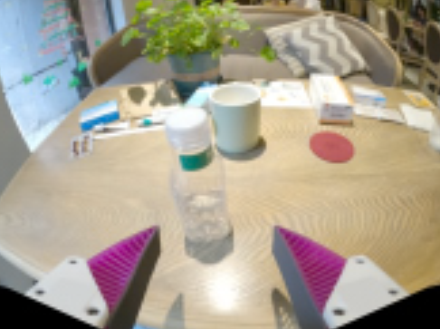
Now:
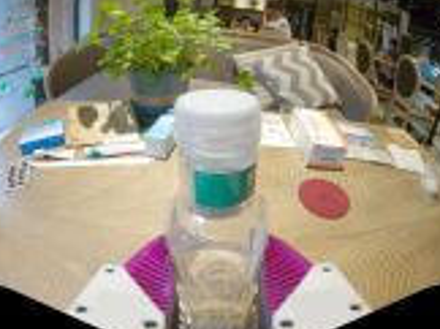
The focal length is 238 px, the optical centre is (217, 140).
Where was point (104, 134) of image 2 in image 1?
[152, 107]
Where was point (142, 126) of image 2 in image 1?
[183, 98]
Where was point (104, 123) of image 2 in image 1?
[152, 99]
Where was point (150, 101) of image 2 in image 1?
[188, 78]
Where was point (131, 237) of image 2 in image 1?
hidden
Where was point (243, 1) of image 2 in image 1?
out of view
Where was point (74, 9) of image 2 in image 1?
[106, 3]
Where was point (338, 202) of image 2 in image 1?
[343, 150]
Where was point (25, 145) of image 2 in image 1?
[85, 123]
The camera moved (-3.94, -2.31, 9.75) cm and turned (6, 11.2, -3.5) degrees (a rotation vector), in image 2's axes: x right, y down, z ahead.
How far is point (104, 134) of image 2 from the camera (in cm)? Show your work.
Same point in image 1: (152, 107)
Lens distortion: too large to triangulate
Estimated depth: about 42.5 cm
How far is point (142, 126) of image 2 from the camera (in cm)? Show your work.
Same point in image 1: (183, 98)
Lens distortion: small
Without the rotation = (183, 98) rotated by (-6, -11.2, 3.5) degrees = (136, 118)
Parallax in y = 118 - 126 = -8 px, too small to triangulate
Estimated depth: about 47.2 cm
